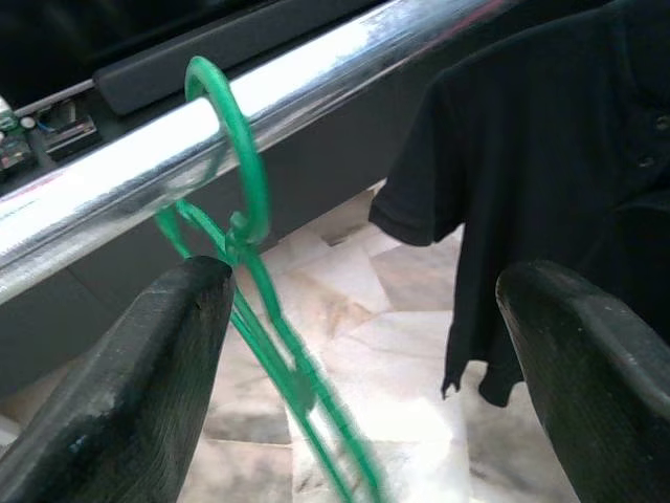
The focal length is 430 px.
Question: Which of the two, the spot at pixel [198, 306] or the spot at pixel [201, 487], is further from the camera?
Answer: When the spot at pixel [198, 306] and the spot at pixel [201, 487] are compared by camera distance, the farther is the spot at pixel [201, 487].

Question: Distance, the spot at pixel [471, 467] to the spot at pixel [201, 487]?
Answer: Taking depth into account, the spot at pixel [471, 467] and the spot at pixel [201, 487] are 0.522 m apart.

Question: The spot at pixel [471, 467] is it farther from camera than the spot at pixel [177, 160]? Reply YES or NO.
Answer: YES

